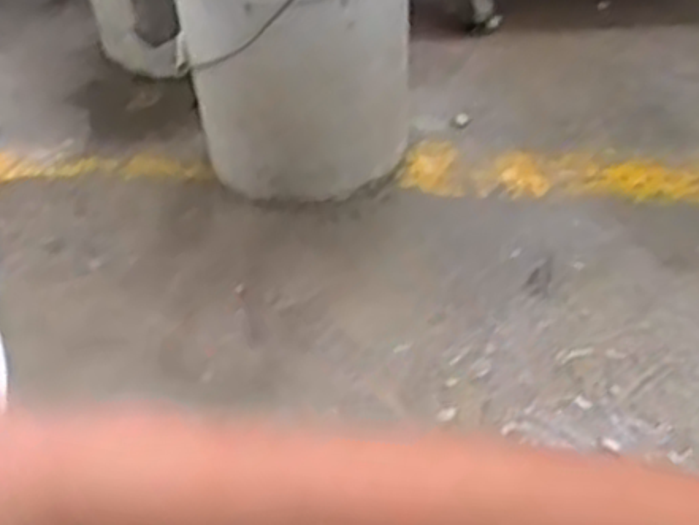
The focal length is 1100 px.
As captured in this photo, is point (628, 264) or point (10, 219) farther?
point (10, 219)

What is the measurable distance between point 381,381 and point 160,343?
26.6cm

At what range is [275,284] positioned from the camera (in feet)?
4.448

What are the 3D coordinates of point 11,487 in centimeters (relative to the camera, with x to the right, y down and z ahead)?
(-10.0, 6.7, 32.6)

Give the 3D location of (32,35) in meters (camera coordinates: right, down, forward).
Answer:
(-0.553, -0.395, 1.888)

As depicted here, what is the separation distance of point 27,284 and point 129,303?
16.5cm

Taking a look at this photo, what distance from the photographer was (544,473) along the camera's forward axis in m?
0.342

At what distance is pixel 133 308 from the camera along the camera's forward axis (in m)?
1.336

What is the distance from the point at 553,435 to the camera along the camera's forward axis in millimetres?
1158

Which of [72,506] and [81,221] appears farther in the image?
[81,221]

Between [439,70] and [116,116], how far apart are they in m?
0.504

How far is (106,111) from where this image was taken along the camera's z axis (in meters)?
1.702

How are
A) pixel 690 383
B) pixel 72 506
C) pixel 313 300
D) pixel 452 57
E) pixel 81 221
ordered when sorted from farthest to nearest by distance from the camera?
pixel 452 57 → pixel 81 221 → pixel 313 300 → pixel 690 383 → pixel 72 506

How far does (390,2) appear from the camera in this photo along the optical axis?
4.317ft

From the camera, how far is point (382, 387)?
122.3 centimetres

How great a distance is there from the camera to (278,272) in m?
1.363

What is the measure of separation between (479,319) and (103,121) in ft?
2.401

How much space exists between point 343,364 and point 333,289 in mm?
133

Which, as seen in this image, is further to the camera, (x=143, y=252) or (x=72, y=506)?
(x=143, y=252)

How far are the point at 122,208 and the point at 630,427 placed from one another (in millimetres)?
732

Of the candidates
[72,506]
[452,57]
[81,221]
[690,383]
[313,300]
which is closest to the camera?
[72,506]

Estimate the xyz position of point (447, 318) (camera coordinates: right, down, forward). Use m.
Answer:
(0.114, 0.065, 1.292)

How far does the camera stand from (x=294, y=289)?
1.351m
